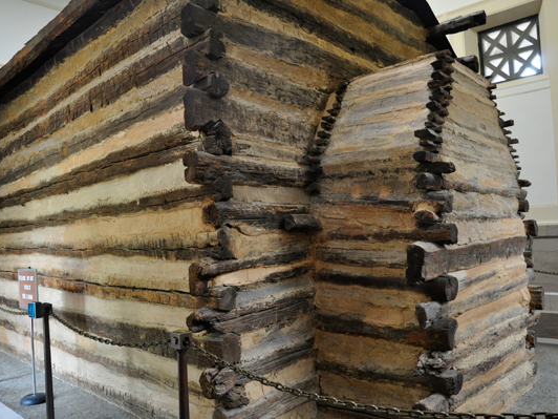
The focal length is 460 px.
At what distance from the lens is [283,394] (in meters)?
3.90

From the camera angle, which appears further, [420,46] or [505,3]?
[505,3]

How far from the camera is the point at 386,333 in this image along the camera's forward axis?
3.85 m

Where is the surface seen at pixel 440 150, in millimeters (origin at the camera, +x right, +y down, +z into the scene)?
(1296, -473, 3726)

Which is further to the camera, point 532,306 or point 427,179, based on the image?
point 532,306

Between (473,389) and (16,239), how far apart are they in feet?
20.5

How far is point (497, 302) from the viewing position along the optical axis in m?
4.40

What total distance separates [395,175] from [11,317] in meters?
6.12

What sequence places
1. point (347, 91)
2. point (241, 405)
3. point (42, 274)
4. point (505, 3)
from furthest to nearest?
point (505, 3), point (42, 274), point (347, 91), point (241, 405)

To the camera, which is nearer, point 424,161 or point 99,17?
point 424,161

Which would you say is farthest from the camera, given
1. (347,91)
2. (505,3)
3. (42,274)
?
(505,3)

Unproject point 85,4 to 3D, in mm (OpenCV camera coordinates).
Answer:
(-1854, -1959, 4425)

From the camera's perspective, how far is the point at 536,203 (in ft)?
33.0

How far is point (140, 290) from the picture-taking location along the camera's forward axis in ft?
13.9

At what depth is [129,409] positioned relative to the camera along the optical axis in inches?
173

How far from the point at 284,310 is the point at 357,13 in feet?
11.3

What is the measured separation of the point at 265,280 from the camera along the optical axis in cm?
389

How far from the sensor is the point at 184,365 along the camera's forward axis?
2946 mm

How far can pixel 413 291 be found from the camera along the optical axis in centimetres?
370

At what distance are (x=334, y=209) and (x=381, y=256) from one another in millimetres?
619

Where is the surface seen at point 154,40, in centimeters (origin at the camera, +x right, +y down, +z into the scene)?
(-108, -147, 403)

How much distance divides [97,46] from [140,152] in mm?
1503

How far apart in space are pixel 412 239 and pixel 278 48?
2.08 meters
